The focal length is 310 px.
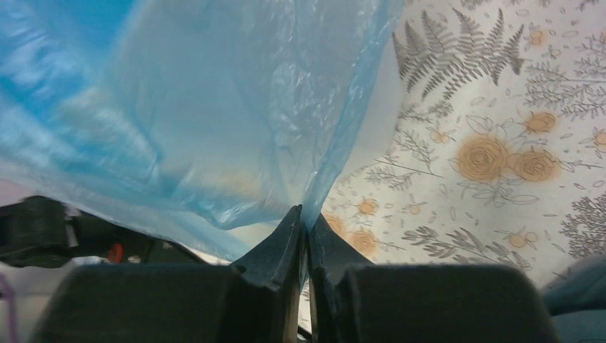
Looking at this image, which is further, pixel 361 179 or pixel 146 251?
pixel 146 251

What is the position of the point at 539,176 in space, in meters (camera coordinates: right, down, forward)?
(0.203, 0.001, 0.265)

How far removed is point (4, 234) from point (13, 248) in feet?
0.07

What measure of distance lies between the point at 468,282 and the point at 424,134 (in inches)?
11.98

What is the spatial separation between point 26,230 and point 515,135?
0.56 meters

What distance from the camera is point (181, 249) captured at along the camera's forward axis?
0.44 m

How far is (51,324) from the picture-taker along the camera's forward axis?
30mm

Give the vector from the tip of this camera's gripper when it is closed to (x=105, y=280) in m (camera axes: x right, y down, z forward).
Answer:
(-0.021, -0.007, -0.116)

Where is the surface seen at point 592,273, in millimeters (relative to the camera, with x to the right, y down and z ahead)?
(223, 77, 238)

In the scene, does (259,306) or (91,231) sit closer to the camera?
(259,306)

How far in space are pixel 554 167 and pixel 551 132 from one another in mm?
31

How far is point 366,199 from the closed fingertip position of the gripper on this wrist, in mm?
193

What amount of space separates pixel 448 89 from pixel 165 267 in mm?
333

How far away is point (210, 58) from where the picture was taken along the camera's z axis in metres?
0.27

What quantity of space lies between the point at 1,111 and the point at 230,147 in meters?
0.17

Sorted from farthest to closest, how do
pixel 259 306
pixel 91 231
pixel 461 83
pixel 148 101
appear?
pixel 91 231
pixel 461 83
pixel 148 101
pixel 259 306

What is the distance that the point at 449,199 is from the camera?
29.4 centimetres

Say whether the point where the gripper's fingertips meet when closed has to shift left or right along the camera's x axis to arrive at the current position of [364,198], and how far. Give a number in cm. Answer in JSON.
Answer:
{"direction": "right", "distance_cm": 6.4}

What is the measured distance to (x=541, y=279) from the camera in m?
0.25

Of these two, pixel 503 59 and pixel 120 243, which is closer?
pixel 503 59

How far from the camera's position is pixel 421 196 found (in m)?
0.31

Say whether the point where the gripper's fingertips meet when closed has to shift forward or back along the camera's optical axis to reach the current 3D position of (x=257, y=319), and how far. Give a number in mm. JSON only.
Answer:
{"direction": "back", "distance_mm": 107}

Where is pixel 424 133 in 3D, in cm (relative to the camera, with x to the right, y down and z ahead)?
(12.0, -4.3, 31.4)

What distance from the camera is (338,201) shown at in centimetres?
34.5

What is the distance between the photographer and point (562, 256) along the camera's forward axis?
250 mm

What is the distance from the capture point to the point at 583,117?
258mm

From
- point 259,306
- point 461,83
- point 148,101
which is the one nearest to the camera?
point 259,306
